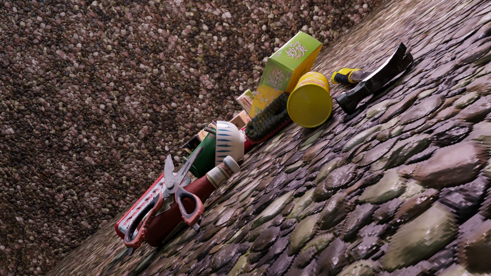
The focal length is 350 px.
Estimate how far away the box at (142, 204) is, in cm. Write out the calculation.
Edge pixels: (117, 233), (187, 176)
Actual size across the view ≈ 22.9 cm
Size in pixels = √((187 - 117)² + (233 - 176)²) = 90 px
Depth = focal length × actual size / size in pixels = 350 × 22.9 / 90 = 89.1 cm
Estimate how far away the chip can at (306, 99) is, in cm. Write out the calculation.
Edge pixels: (309, 71), (309, 128)
Actual size across the view ≈ 10.4 cm
Size in pixels = 128 - 71 = 57 px
Depth = focal length × actual size / size in pixels = 350 × 10.4 / 57 = 63.9 cm
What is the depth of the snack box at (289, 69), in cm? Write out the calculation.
Edge pixels: (315, 38), (248, 115)
Actual size across the view ≈ 25.9 cm
Size in pixels = √((315 - 248)² + (115 - 38)²) = 102 px
Depth = focal length × actual size / size in pixels = 350 × 25.9 / 102 = 88.9 cm
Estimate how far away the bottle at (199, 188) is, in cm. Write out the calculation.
Edge pixels: (136, 232), (237, 164)
Actual size across the view ≈ 21.9 cm
Size in pixels = √((237 - 136)² + (232 - 164)²) = 122 px
Depth = focal length × actual size / size in pixels = 350 × 21.9 / 122 = 62.8 cm
